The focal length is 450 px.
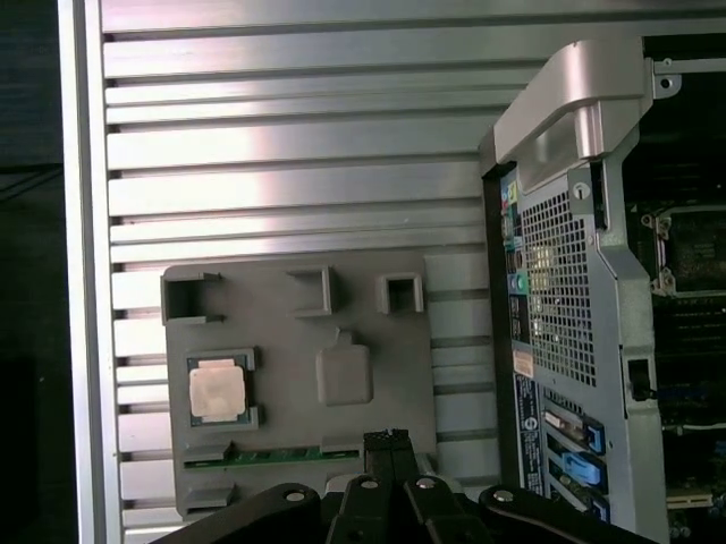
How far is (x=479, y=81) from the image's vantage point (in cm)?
39.1

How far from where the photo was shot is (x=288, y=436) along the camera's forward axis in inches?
14.65

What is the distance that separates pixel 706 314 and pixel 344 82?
36.0 centimetres

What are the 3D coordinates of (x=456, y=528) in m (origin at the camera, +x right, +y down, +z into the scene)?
(0.019, 0.050, 0.088)

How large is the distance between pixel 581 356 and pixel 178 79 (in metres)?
0.380

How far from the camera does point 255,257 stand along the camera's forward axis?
38.3cm

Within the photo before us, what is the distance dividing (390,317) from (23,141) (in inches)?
53.33

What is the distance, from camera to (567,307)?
0.268 meters

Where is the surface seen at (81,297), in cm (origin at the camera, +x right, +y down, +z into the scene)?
(-23.7, 1.8, 37.8)

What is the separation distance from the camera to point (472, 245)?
1.273ft

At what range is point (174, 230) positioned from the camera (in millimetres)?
383

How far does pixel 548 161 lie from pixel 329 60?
21.6 cm

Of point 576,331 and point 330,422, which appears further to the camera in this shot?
point 330,422

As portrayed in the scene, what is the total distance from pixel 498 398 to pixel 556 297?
120 millimetres

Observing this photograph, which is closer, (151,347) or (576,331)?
(576,331)

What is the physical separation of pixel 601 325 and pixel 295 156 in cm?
27.0

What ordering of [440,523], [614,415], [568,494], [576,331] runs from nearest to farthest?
1. [440,523]
2. [614,415]
3. [576,331]
4. [568,494]

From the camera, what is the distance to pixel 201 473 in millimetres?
368

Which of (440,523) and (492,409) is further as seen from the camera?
(492,409)

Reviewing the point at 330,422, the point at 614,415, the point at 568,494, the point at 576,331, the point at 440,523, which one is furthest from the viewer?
the point at 330,422

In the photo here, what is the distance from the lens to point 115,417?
0.377 m

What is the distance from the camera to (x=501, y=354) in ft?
1.202

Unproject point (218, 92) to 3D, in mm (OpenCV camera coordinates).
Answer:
(-123, -159, 387)
